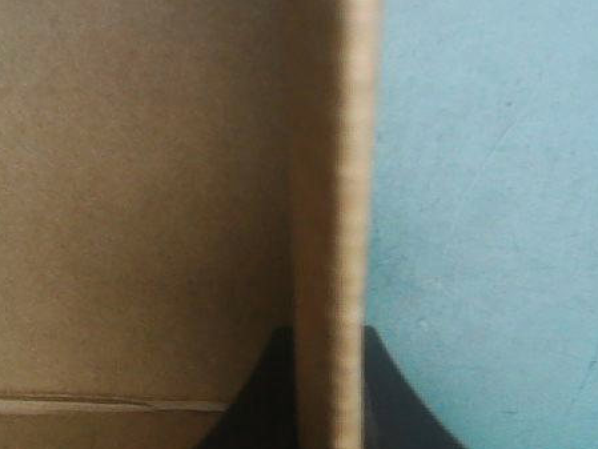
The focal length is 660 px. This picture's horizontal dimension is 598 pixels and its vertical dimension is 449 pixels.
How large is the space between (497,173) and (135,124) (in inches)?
5.78

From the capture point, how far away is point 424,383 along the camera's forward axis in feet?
0.845

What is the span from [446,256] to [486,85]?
0.068 meters

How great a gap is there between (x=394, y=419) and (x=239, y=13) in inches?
4.35

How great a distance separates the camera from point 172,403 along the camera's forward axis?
0.189 metres

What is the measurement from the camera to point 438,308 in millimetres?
256

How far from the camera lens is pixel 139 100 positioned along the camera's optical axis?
0.547ft

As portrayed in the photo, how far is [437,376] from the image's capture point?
25.7 centimetres

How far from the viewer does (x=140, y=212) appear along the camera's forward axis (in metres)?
0.174

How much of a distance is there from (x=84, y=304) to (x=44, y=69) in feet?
0.206

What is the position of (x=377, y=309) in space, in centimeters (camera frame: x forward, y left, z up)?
(25.6, -3.1, -3.3)

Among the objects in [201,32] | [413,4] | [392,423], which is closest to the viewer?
[392,423]

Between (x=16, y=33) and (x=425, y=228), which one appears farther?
(x=425, y=228)

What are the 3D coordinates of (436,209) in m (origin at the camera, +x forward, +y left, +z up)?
(0.254, -0.053, 0.006)

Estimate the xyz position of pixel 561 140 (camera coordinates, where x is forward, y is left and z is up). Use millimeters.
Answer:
(254, -102, 33)

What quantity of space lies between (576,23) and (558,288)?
0.338 ft

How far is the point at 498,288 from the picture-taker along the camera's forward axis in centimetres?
25.6

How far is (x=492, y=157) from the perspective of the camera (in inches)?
9.99

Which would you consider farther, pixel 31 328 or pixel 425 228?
pixel 425 228

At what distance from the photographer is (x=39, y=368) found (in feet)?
0.620

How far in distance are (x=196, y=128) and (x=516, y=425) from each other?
17.6cm

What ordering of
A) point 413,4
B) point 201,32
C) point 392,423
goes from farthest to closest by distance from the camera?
1. point 413,4
2. point 201,32
3. point 392,423
